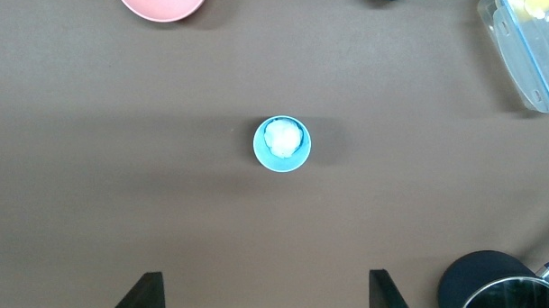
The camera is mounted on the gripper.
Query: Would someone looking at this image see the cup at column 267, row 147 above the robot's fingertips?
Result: Yes.
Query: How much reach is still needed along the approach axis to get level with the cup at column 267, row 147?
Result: 37.5 centimetres or so.
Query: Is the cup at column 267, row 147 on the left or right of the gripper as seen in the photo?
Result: Pretty sure it's left.
